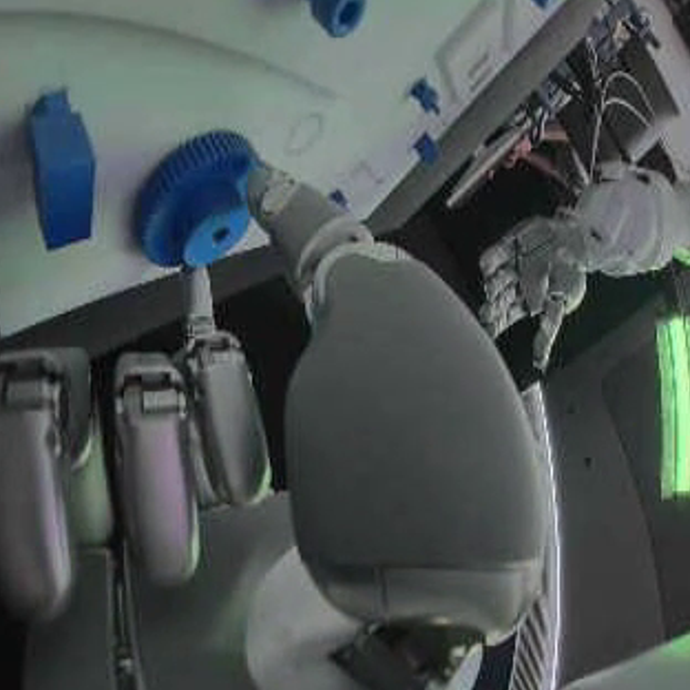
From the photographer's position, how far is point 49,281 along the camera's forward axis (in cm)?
7.7

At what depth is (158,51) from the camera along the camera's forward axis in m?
0.053

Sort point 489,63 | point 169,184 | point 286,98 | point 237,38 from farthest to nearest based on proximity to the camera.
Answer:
point 489,63 > point 286,98 > point 169,184 > point 237,38

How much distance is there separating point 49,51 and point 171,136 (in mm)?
50

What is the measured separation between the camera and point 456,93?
0.216m

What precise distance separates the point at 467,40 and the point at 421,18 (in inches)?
2.36

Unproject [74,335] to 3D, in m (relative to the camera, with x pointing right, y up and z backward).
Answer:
(-0.156, 0.003, -0.125)

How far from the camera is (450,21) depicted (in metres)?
0.131

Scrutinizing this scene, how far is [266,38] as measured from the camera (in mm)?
63

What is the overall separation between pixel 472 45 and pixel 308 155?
13.4cm

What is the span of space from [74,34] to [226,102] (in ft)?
0.193

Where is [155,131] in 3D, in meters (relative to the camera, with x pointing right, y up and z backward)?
(-0.059, 0.056, -0.073)

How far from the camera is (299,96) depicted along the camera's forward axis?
0.111 meters

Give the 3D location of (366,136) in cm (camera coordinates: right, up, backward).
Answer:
(1.9, 11.5, -18.9)

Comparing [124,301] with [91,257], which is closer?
[91,257]

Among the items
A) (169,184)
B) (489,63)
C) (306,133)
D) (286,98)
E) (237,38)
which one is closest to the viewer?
(237,38)

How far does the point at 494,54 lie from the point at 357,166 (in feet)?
0.499

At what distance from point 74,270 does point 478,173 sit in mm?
1813

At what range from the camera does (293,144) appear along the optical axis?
0.455ft

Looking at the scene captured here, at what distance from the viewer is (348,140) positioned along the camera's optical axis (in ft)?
0.583

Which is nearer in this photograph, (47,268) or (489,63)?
(47,268)

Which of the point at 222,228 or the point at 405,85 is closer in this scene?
the point at 222,228

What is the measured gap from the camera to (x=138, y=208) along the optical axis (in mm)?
92
